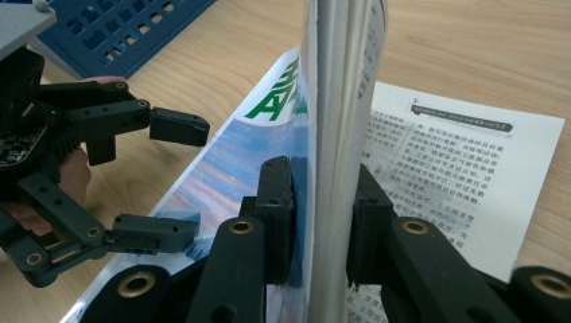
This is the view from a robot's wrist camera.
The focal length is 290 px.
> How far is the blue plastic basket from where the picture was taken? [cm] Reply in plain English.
Looking through the camera, the blue plastic basket is about 29.5 centimetres away.
